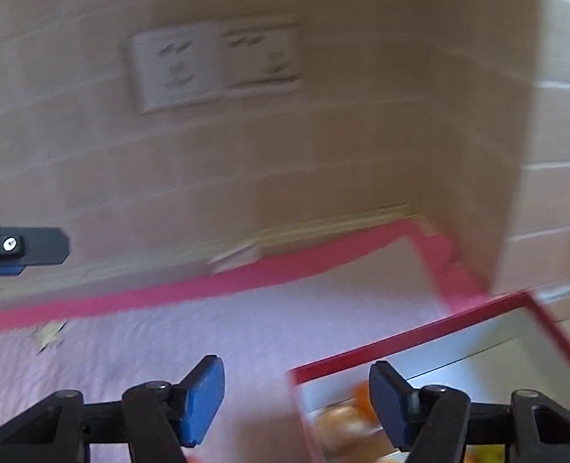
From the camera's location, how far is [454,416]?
7.6cm

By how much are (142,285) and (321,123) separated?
28.9 centimetres

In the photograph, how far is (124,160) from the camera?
44.0 cm

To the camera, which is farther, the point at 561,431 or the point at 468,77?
the point at 468,77

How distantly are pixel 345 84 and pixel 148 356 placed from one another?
1.180 ft

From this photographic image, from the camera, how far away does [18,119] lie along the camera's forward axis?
1.256ft

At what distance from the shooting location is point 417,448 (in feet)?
0.214

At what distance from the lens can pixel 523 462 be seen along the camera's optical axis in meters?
0.054

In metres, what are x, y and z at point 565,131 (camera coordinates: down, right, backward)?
(-0.091, 0.237, -0.293)

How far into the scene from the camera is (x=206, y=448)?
1.044ft

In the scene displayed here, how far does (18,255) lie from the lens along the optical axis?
17.2cm

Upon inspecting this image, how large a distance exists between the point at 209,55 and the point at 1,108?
23.8 centimetres

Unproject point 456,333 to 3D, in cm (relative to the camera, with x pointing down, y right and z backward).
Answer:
(8.5, 14.5, -32.6)

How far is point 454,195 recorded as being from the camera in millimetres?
436

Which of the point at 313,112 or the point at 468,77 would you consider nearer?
the point at 468,77

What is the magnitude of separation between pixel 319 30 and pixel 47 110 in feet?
0.982

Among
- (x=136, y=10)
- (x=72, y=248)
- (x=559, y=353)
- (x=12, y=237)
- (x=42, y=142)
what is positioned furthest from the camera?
(x=72, y=248)

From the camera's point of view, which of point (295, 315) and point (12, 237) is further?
point (295, 315)

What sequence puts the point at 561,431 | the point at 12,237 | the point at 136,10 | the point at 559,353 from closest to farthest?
the point at 561,431
the point at 12,237
the point at 559,353
the point at 136,10

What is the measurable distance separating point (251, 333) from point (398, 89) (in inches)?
12.49

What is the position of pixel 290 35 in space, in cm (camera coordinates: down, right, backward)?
(-20.2, 0.4, -39.8)

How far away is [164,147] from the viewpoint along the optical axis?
0.443m

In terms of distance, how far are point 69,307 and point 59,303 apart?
21 millimetres
